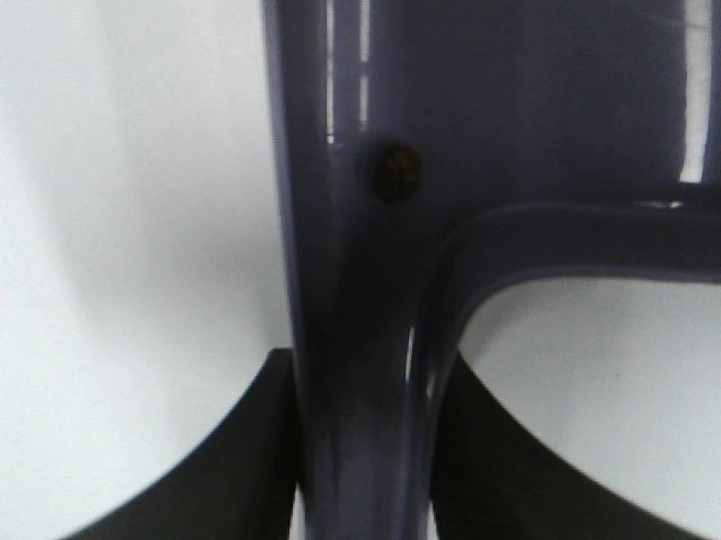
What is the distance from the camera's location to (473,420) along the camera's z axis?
88 millimetres

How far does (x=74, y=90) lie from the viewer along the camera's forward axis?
109 millimetres

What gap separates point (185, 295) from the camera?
0.422 feet

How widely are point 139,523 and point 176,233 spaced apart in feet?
0.229

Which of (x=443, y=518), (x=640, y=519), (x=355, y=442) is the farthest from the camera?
(x=355, y=442)

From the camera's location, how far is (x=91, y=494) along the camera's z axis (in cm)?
16.5

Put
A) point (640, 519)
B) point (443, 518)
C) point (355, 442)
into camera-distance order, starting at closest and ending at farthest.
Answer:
point (640, 519), point (443, 518), point (355, 442)

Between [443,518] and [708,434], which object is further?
[708,434]

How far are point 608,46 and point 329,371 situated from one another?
85mm

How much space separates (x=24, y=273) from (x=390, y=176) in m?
0.089

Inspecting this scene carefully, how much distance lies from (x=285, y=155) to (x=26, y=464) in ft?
0.414

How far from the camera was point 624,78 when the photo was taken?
0.331ft

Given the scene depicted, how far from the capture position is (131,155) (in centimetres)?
11.4

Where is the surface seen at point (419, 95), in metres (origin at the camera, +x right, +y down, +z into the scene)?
(0.011, -0.028, 0.102)

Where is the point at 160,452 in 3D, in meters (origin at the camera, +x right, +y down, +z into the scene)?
(-0.054, 0.057, 0.154)

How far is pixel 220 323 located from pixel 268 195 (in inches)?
1.43

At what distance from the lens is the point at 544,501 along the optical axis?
0.067 meters

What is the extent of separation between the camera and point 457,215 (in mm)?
112

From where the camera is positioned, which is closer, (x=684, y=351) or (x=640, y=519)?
(x=640, y=519)

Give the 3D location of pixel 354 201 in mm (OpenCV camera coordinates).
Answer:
(-1, -9, 111)

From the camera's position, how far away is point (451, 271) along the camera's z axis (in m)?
0.116

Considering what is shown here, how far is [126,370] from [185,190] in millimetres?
54
